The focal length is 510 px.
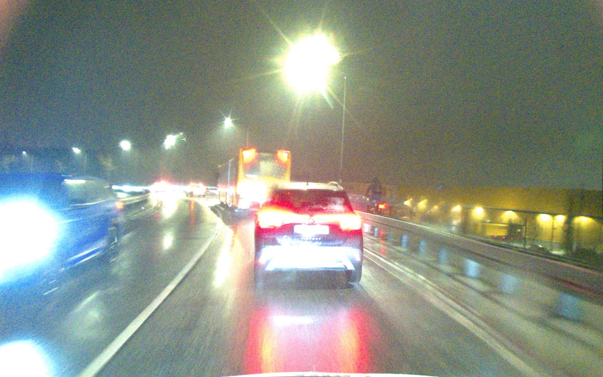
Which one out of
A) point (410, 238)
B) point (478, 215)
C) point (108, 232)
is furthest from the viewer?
point (478, 215)

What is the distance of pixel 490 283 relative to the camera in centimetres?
748

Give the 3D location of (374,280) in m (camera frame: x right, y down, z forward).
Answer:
(0.95, 1.26, 7.08)

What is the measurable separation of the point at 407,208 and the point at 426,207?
2.35m

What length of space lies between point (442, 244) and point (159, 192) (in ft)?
225

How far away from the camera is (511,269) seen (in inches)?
261

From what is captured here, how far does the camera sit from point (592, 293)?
192 inches

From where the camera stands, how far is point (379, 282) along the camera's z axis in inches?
294

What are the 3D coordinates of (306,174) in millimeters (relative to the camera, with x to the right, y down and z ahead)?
(8, -149, 7167)

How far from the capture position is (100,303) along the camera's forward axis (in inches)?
254

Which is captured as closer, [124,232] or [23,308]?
[23,308]

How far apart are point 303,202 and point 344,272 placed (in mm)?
1090

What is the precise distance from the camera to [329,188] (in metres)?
7.24

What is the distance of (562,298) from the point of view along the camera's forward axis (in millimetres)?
5736

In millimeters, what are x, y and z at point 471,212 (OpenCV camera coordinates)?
(4894, 768, 15010)

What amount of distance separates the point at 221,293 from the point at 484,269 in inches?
168

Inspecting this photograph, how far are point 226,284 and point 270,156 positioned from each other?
51.7ft

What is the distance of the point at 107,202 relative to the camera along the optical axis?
30.2ft

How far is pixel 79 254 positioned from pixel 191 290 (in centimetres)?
194

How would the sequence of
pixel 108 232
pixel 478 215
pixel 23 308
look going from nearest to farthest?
1. pixel 23 308
2. pixel 108 232
3. pixel 478 215

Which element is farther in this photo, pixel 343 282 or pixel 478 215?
pixel 478 215

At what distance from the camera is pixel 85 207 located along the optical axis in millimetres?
7908

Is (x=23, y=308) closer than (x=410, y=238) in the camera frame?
Yes
